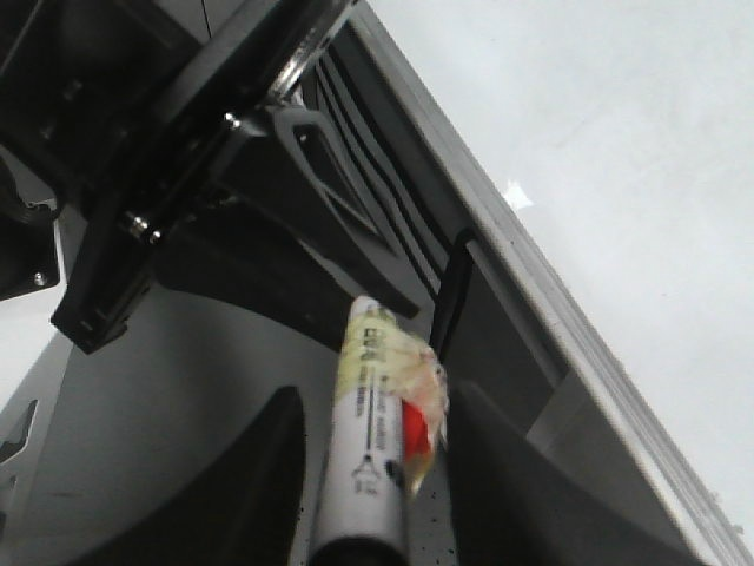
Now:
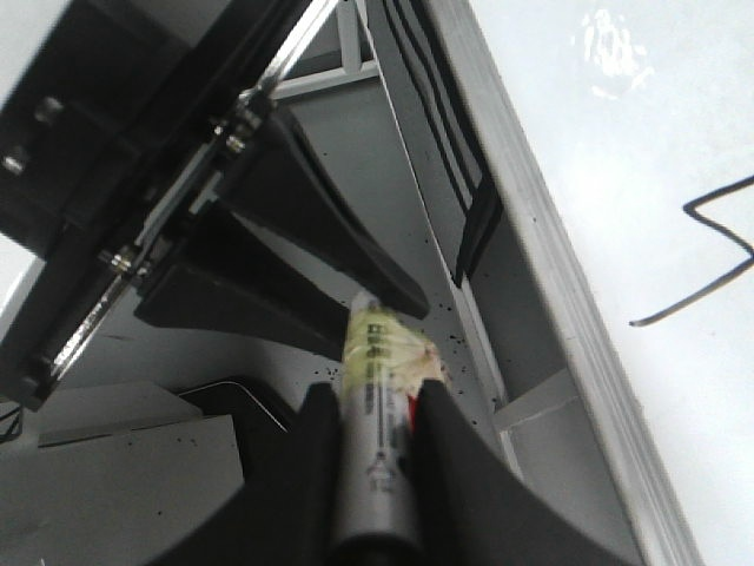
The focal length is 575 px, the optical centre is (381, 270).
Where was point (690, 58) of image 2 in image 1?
[608, 113]
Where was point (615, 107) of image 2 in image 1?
[560, 154]
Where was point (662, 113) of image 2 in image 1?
[595, 151]
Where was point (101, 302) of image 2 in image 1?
moved
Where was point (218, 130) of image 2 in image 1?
moved
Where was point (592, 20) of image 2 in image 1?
[532, 101]
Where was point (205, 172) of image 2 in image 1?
moved
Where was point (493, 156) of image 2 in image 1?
[471, 202]
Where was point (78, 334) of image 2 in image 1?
moved
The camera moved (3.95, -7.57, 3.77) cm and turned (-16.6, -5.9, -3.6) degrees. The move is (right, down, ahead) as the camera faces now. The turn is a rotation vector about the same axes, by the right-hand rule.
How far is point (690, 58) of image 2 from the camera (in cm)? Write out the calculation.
Same point in image 1: (608, 113)
Lens distortion: small
Corrected for the turn = (608, 113) rotated by (16.6, 5.9, 3.6) degrees = (734, -82)
Disparity in y = -82 - 58 = -140 px
Pixels from centre = -82 - 270 = -352 px
Depth = (focal length · move down - pixels from centre · move ahead) / disparity = (575 · (-7.57) - (-352) · 3.77) / (-140) = (-4352.75 - (-1327.04)) / (-140) = -3025.71 / (-140) = 21.6 cm
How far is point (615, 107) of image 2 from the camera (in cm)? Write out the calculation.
Same point in image 1: (560, 154)
Lens distortion: small
Corrected for the turn = (560, 154) rotated by (16.6, 5.9, 3.6) degrees = (666, -29)
Disparity in y = -29 - 107 = -136 px
Pixels from centre = -29 - 270 = -299 px
Depth = (focal length · move down - pixels from centre · move ahead) / disparity = (575 · (-7.57) - (-299) · 3.77) / (-136) = (-4352.75 - (-1127.23)) / (-136) = -3225.52 / (-136) = 23.7 cm
